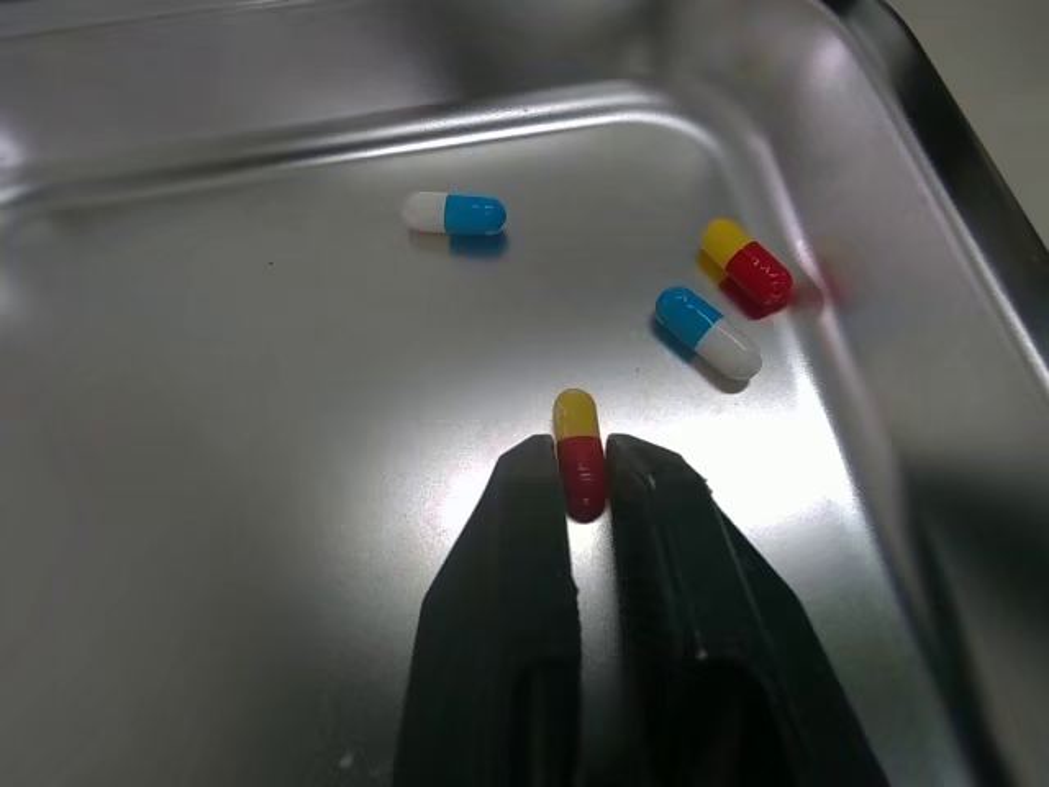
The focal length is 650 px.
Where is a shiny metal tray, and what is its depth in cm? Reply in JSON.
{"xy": [267, 392], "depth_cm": 11.0}
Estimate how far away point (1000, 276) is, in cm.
9.0
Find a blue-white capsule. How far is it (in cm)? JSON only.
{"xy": [431, 212], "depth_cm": 11.8}
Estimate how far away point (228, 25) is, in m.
0.12
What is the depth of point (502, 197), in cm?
12.6
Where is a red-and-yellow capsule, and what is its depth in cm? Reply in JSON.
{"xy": [762, 277], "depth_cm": 11.1}
